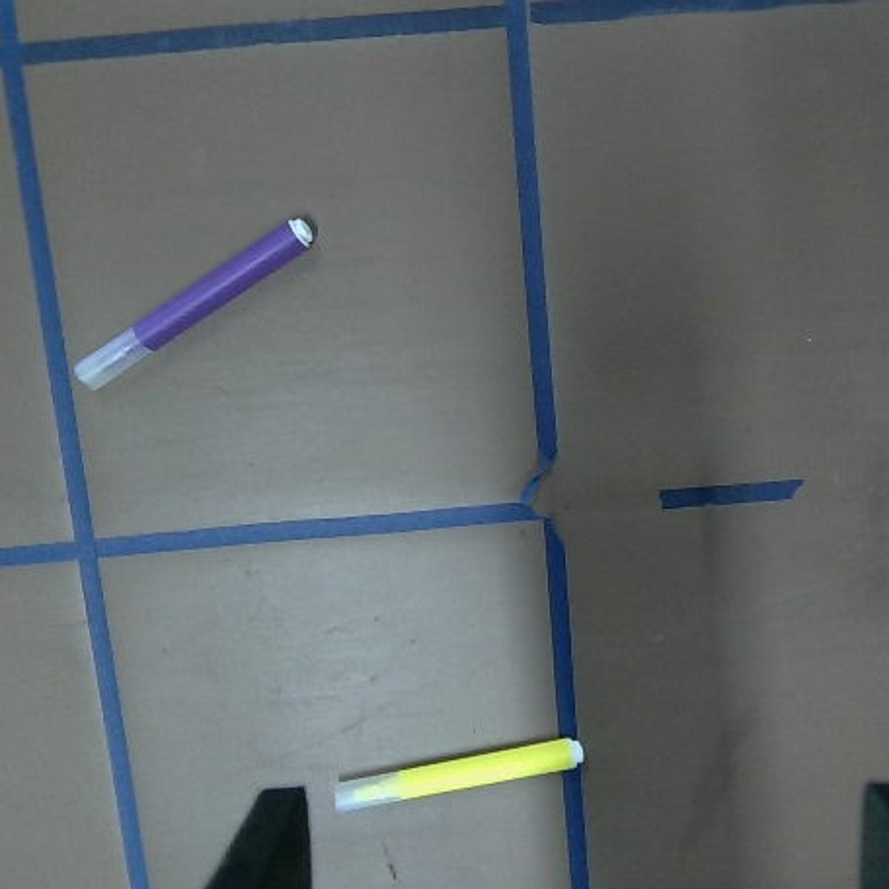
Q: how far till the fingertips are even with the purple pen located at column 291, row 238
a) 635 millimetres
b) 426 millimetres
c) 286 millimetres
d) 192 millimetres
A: c
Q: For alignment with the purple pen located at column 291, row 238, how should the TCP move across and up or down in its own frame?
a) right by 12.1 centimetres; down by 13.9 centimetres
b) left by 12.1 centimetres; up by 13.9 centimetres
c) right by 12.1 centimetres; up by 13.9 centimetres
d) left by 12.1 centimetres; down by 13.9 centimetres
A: b
